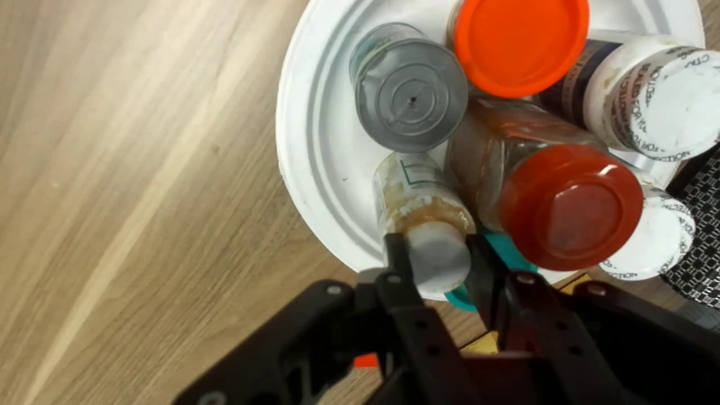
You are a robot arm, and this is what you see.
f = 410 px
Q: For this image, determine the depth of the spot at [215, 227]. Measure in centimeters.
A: 26.1 centimeters
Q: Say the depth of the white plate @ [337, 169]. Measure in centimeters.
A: 23.9 centimeters
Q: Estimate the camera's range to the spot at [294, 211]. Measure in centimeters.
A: 25.6 centimeters
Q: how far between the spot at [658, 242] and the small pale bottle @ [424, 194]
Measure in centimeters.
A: 9.5 centimeters
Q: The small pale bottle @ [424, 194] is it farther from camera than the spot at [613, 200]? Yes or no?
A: Yes
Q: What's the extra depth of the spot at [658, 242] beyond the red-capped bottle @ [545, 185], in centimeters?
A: 3.2 centimeters
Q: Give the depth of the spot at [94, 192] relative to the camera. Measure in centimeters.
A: 25.1 centimeters
